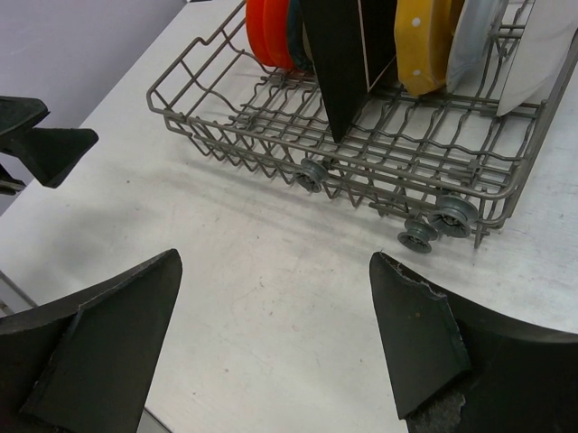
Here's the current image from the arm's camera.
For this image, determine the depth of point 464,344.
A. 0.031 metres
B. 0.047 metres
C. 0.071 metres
C
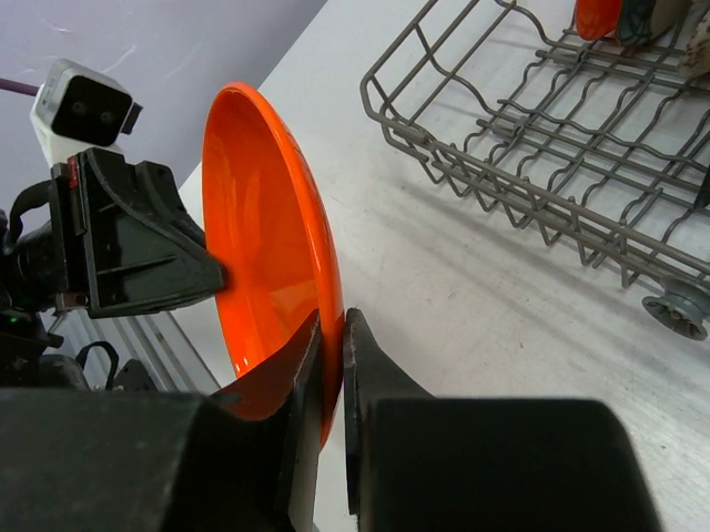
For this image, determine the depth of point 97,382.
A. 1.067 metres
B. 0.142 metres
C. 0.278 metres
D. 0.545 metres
D
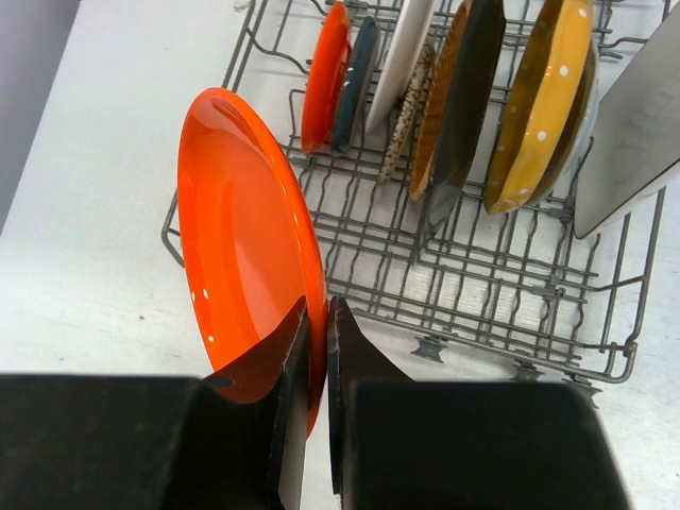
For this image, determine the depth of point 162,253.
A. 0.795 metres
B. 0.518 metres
B
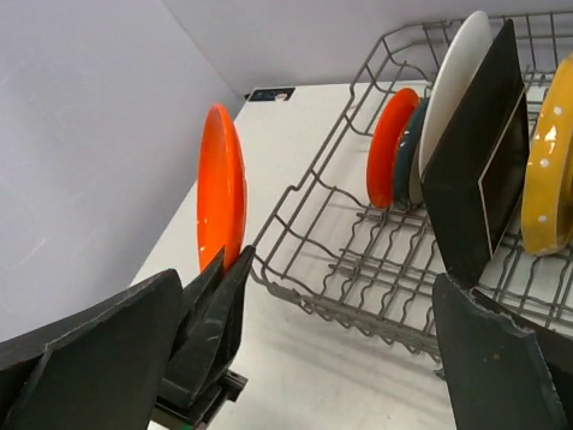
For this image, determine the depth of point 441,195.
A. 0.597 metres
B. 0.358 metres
B
